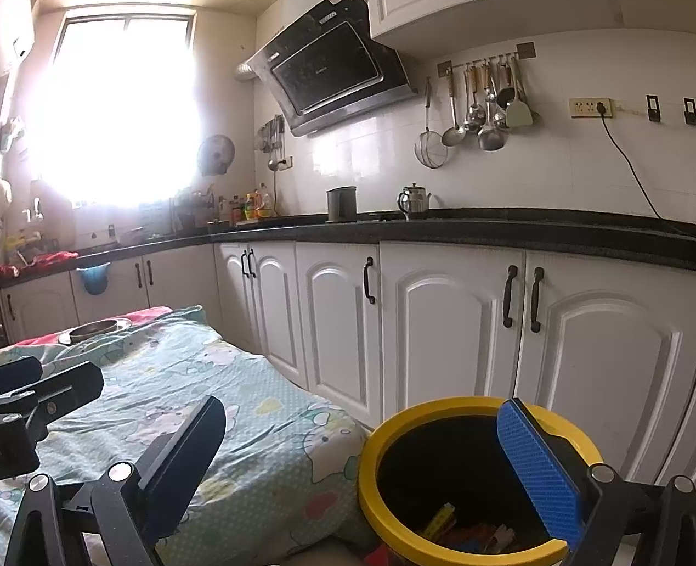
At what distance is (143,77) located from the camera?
1.804 m

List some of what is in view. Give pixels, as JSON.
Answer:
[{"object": "bright window", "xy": [118, 107]}]

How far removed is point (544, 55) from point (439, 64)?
0.472 metres

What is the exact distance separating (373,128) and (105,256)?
147.2 centimetres

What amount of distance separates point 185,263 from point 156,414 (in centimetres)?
152.7

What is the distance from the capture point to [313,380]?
1241mm

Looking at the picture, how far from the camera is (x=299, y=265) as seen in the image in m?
1.180

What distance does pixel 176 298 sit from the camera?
1.658 m

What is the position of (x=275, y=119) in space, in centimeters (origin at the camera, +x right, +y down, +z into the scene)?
(-52.2, -116.6, 215.8)

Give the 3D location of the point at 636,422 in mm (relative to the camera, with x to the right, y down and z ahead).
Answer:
(553, 256, 424)

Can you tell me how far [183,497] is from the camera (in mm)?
72

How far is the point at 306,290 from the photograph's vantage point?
3.827 feet

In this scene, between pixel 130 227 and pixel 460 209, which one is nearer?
pixel 460 209

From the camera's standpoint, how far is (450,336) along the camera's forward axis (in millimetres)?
754

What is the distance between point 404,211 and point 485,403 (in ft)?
3.209

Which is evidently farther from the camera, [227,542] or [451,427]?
[451,427]

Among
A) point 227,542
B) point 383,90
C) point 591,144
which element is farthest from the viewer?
point 383,90

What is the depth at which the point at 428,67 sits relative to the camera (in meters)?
1.232
